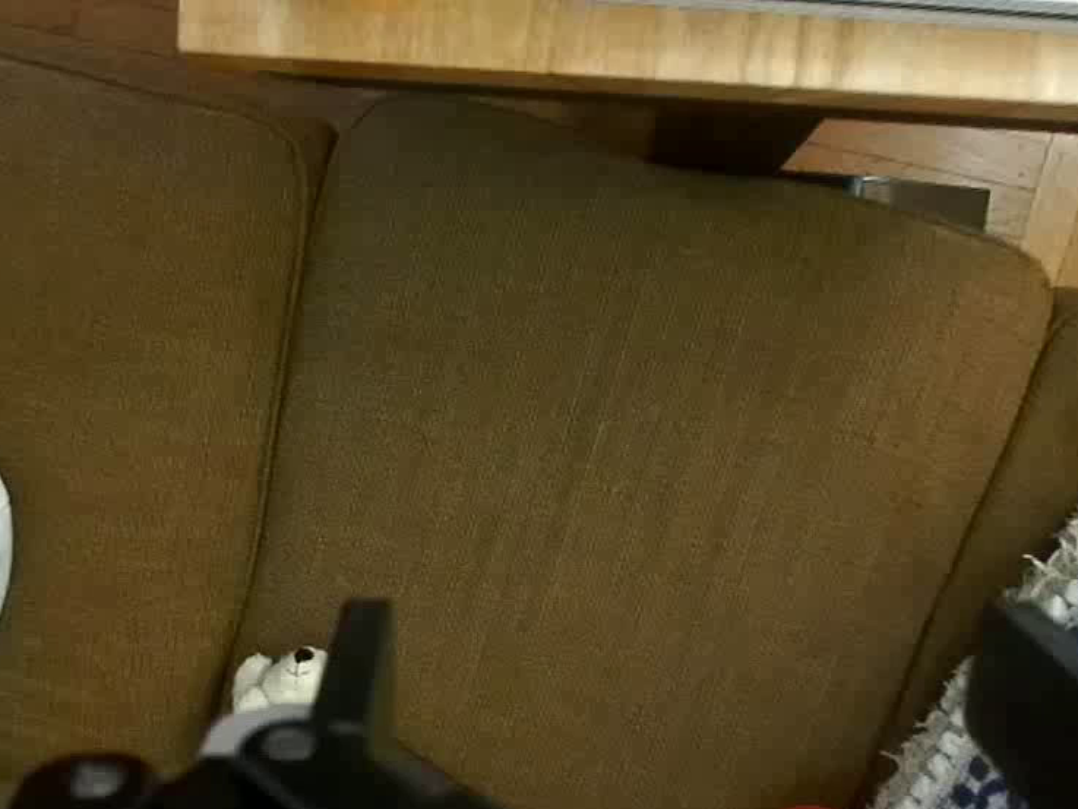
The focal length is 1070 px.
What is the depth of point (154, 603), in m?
0.872
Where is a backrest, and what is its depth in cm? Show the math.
Pixel: (660, 378)
Edges: (283, 403), (933, 597)
Size in the image = √((933 - 283)² + (597 - 403)²) = 678 px
Real size ≈ 52.7 cm
Depth = focal length · real size / size in the image = 1070 · 52.7 / 678 = 83.2 cm
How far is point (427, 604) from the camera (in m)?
0.859
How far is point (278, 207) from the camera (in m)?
0.824
